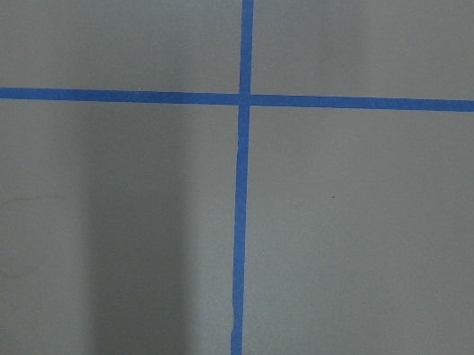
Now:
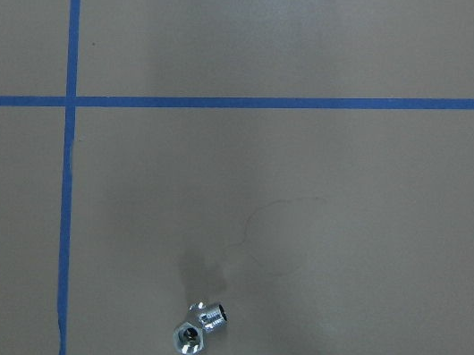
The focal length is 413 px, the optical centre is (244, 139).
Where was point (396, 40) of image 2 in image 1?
[144, 29]
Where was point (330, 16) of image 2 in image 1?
[74, 0]
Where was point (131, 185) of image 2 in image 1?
out of view
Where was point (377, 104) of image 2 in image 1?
[123, 97]
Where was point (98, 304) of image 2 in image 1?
out of view
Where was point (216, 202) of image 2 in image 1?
out of view
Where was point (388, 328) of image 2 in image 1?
[128, 330]
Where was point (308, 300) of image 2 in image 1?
[45, 301]
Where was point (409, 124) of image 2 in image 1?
[155, 119]
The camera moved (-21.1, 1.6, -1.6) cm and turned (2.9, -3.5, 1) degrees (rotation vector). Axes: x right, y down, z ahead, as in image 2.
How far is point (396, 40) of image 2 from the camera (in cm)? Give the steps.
Same point in image 1: (144, 29)
Lens distortion: small
Corrected for the turn = (144, 29) rotated by (-2.9, 3.5, -1) degrees = (170, 54)
Parallax in x = 170 − 396 = -226 px
Pixels from centre = 170 − 244 = -74 px
Depth = (focal length × move right − pixels from centre × move ahead) ÷ parallax = (413 × (-21.1) − (-74) × (-1.6)) ÷ (-226) = (-8714.3 − 118.4) ÷ (-226) = -8832.7 ÷ (-226) = 39.1 cm
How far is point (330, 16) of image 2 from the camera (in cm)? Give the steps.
Same point in image 1: (74, 0)
Lens distortion: small
Corrected for the turn = (74, 0) rotated by (-2.9, 3.5, -1) degrees = (103, 28)
Parallax in x = 103 − 330 = -227 px
Pixels from centre = 103 − 244 = -141 px
Depth = (focal length × move right − pixels from centre × move ahead) ÷ parallax = (413 × (-21.1) − (-141) × (-1.6)) ÷ (-227) = (-8714.3 − 225.6) ÷ (-227) = -8939.9 ÷ (-227) = 39.4 cm
